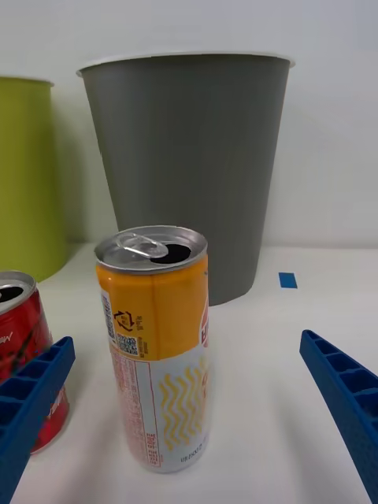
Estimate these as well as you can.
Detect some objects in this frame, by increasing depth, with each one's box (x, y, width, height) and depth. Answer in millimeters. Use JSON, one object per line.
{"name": "orange and white can", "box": [95, 226, 114, 246], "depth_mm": 122}
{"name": "red soda can", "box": [0, 271, 69, 182], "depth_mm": 157}
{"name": "gray trash bin", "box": [80, 54, 211, 251], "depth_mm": 249}
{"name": "green trash bin", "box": [0, 76, 67, 205], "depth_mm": 371}
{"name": "blue tape piece", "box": [279, 272, 19, 17], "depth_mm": 380}

